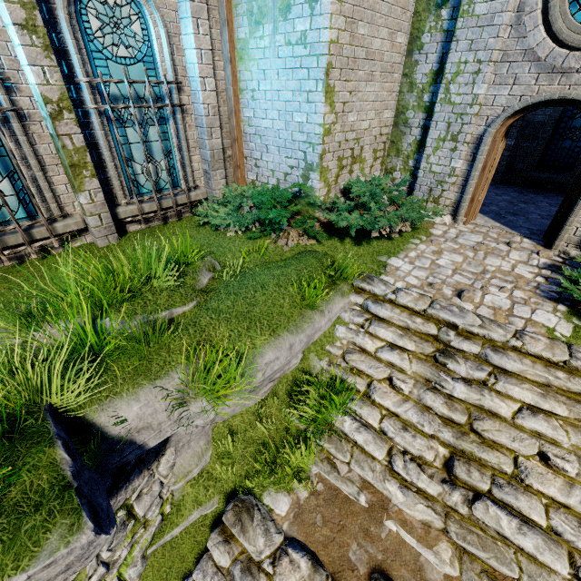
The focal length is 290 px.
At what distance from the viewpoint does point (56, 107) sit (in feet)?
16.2

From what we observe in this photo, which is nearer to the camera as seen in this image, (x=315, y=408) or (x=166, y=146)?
(x=315, y=408)

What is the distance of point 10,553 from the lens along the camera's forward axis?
2.08 m

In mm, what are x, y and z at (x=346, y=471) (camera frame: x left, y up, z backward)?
(-897, -2910, -4668)

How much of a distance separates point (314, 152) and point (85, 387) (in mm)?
5988

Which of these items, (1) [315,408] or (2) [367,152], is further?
(2) [367,152]

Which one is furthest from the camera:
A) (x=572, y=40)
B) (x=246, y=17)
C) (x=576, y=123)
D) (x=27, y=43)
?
(x=576, y=123)

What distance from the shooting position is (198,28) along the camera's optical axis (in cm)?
597

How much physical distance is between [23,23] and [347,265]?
634cm

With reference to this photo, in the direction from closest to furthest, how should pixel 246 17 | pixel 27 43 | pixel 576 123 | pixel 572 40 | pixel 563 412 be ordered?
pixel 563 412, pixel 27 43, pixel 572 40, pixel 246 17, pixel 576 123

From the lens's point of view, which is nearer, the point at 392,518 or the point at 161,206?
the point at 392,518

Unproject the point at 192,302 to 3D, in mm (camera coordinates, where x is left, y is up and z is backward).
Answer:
(1613, -201, -4758)

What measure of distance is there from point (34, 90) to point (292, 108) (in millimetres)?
4649

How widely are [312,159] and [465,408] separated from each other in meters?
5.72

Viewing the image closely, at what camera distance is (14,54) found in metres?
4.65

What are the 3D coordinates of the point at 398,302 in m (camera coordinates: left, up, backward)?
(-2.09, -0.24, -5.65)

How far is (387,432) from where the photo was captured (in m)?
4.66

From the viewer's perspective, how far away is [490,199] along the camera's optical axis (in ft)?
31.2

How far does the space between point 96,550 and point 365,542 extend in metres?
3.35

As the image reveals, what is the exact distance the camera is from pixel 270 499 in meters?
4.46

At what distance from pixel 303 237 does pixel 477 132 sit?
15.1 feet

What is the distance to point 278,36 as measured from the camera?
5969mm

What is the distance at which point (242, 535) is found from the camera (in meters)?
4.11
